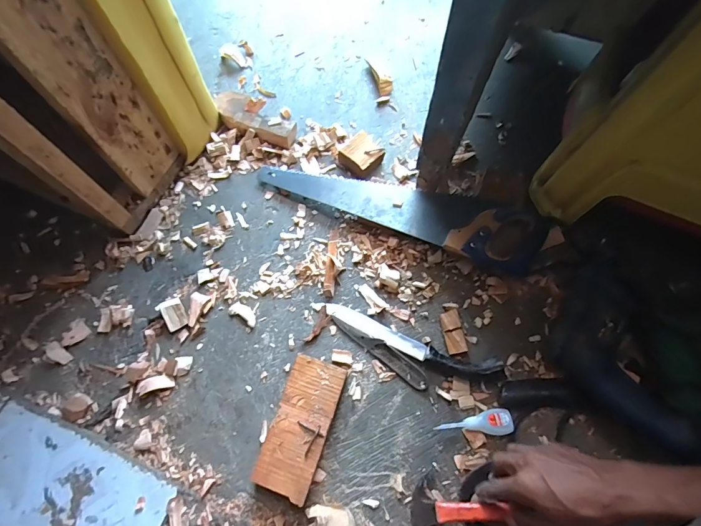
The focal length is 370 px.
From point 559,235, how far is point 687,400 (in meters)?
0.277

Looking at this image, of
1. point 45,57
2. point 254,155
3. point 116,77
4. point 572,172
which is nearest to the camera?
point 45,57

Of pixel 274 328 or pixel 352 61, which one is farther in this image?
pixel 352 61

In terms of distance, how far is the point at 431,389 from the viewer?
1.817ft

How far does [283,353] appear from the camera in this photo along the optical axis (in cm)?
57.9

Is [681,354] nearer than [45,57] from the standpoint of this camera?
No

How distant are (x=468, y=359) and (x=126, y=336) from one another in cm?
53.0

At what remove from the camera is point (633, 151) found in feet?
1.594

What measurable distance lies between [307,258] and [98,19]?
40.9 centimetres

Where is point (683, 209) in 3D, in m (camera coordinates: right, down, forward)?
(0.449, -0.073, 0.505)

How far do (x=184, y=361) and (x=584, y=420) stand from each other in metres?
0.590

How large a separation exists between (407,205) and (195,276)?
0.372m

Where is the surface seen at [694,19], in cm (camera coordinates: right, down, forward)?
(35.2, -24.9, 38.3)

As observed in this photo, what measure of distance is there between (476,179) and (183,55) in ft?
1.725

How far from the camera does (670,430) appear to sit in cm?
47.1

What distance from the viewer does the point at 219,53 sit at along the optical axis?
0.798 metres

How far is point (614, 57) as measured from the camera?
1.849ft

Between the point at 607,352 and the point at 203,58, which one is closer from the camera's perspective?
the point at 607,352

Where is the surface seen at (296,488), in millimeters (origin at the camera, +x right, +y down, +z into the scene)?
(-70, 293, 487)

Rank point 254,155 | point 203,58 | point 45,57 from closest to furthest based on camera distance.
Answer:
point 45,57
point 254,155
point 203,58

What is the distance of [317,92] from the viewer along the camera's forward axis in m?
0.765

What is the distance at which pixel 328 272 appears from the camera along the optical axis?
24.04 inches

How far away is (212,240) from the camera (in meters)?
0.642
